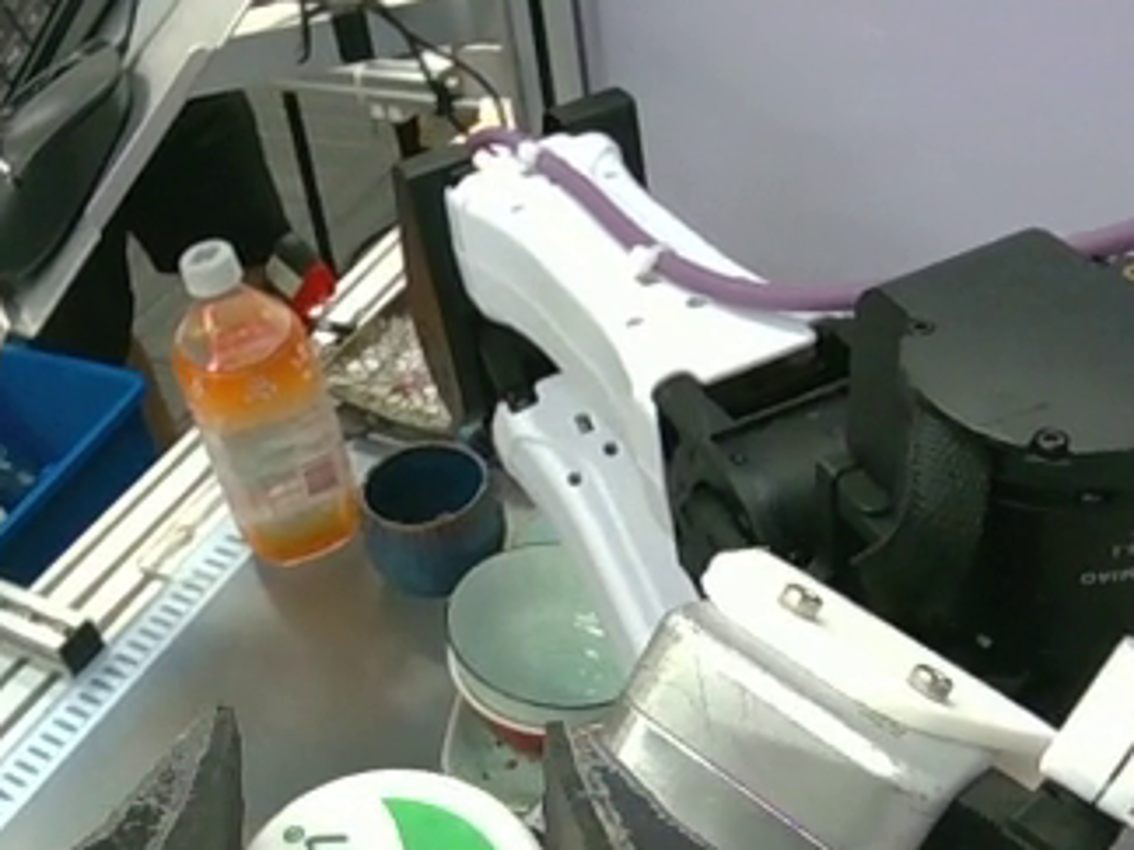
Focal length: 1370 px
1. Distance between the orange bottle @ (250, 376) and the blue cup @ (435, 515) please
roughly 0.147 m
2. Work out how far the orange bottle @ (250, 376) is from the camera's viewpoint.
It's roughly 0.761 m from the lens.
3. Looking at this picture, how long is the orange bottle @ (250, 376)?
0.199 m.
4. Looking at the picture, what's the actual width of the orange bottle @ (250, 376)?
Looks like 0.076 m.
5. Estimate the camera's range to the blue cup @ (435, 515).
0.834 m.
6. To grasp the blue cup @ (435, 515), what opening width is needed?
Somewhere near 0.083 m.
